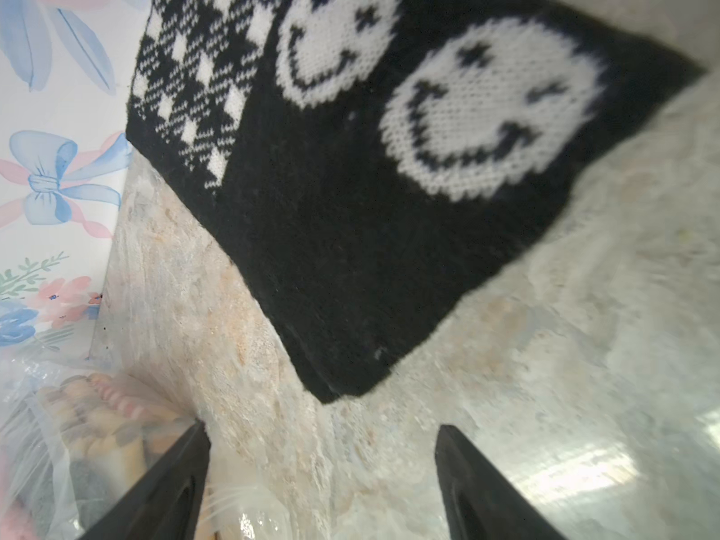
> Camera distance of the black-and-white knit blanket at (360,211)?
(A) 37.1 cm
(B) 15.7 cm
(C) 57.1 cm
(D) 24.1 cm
(B) 15.7 cm
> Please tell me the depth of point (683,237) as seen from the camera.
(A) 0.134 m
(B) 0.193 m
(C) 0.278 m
(A) 0.134 m
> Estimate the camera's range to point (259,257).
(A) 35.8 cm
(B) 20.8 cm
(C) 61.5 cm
(B) 20.8 cm
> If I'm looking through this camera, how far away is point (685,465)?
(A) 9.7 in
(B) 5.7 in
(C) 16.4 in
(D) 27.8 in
(B) 5.7 in
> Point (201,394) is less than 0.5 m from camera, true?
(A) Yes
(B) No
(A) Yes
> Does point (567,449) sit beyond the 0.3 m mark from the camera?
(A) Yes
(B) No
(B) No
